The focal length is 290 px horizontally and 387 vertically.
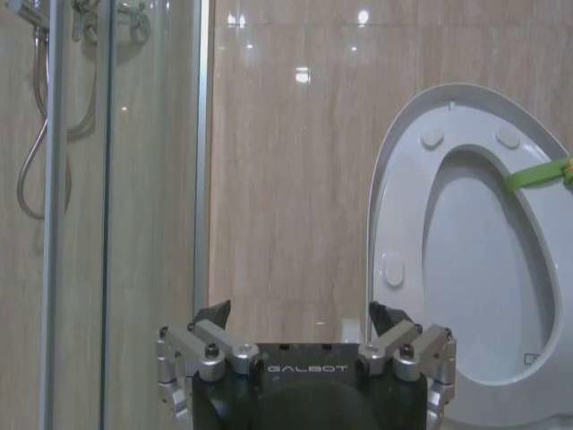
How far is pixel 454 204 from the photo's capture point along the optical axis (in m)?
0.54

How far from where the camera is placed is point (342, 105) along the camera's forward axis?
80.5cm

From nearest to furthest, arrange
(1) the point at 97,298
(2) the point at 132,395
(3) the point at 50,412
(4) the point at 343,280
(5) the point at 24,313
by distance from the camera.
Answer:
(3) the point at 50,412 → (1) the point at 97,298 → (2) the point at 132,395 → (4) the point at 343,280 → (5) the point at 24,313

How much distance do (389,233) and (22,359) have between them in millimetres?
1075

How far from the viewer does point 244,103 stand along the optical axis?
823 mm

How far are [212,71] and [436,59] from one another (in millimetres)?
626

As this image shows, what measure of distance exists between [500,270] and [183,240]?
2.297ft

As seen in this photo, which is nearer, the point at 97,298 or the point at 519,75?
the point at 97,298

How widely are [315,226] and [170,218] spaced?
1.211ft

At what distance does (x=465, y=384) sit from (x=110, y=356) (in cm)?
58.2

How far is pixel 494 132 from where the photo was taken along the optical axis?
1.711ft

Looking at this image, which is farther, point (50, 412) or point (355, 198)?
point (355, 198)

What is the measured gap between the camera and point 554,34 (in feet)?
2.48

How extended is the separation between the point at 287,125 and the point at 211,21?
311 mm

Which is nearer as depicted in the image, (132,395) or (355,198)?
(132,395)

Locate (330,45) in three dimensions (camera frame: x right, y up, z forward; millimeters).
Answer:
(124, 370, 819)

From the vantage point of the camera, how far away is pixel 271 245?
30.78 inches

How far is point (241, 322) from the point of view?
0.77 m

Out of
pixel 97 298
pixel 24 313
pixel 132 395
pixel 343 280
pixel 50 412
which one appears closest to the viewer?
pixel 50 412

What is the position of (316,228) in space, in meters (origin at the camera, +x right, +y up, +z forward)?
(0.078, -0.019, 0.777)

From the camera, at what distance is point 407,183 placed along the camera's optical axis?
1.708 ft

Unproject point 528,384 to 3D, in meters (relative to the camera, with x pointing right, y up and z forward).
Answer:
(0.338, -0.173, 0.399)

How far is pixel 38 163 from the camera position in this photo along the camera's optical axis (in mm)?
895
